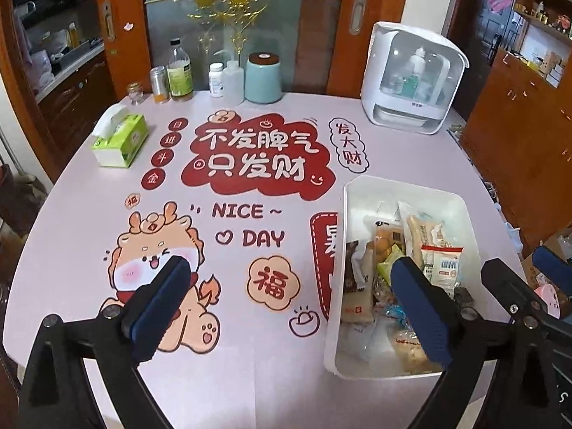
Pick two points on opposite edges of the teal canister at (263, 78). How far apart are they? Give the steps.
Real size ≈ 10.3 cm
Opposite edges: (244, 78), (281, 78)
Apparent size = 281 − 244 = 37 px
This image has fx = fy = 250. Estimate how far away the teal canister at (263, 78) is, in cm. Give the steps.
Distance = focal length × real size ÷ apparent size = 250 × 10.3 ÷ 37 = 69.6 cm
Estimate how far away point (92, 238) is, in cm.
37.4
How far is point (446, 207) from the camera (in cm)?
42.7
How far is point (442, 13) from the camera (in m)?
0.55
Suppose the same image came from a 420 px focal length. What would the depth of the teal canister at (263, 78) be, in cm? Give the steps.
Distance = focal length × real size ÷ apparent size = 420 × 10.3 ÷ 37 = 116.9 cm
